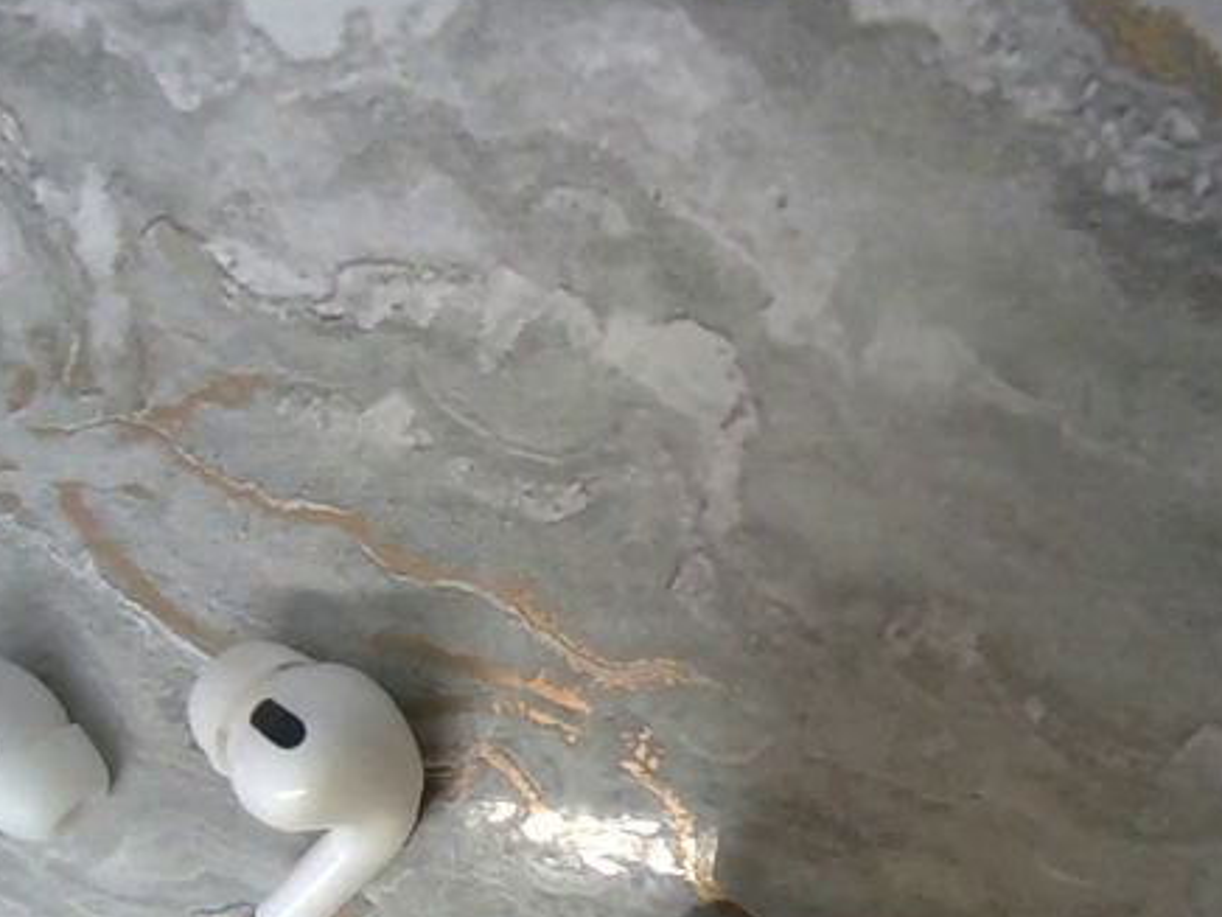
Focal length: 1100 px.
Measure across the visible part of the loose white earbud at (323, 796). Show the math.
True size ≈ 2.5 cm
Endpoints: (274, 643), (355, 893)
Size in pixels = sqrt((355 - 274)^2 + (893 - 643)^2) = 263 px
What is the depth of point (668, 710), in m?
0.094
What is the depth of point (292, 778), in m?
0.092
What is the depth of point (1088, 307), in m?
0.076
